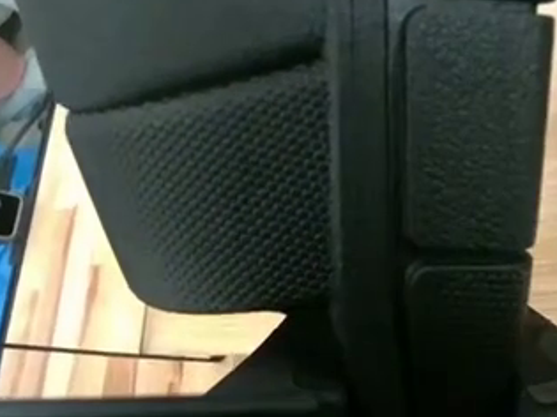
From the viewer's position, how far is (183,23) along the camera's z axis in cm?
6.4

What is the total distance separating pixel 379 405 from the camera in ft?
0.22

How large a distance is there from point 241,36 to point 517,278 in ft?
0.13

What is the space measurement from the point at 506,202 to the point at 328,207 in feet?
0.07

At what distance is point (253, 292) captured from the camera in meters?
0.07

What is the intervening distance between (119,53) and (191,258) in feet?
0.09

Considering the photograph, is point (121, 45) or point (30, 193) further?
point (30, 193)

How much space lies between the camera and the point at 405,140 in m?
0.06

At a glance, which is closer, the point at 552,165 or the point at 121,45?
the point at 121,45

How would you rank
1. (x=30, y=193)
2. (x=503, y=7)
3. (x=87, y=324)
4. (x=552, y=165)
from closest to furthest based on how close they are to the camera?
(x=503, y=7) → (x=552, y=165) → (x=87, y=324) → (x=30, y=193)

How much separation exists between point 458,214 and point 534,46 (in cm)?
2.0

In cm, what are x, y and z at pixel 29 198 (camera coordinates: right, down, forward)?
(-23.4, -1.0, 57.1)

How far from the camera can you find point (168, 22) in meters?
0.07

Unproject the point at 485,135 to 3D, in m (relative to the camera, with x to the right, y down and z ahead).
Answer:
(0.022, -0.008, 0.058)

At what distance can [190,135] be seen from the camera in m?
0.07

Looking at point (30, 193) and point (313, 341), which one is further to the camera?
point (30, 193)

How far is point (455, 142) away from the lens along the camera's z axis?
0.192ft

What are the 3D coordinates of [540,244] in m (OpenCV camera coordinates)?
(0.077, 0.011, 0.160)

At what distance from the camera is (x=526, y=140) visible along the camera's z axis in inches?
2.32

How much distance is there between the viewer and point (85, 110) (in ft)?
0.24

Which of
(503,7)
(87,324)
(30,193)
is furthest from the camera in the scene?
(30,193)

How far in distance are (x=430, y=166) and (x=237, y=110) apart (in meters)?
0.02
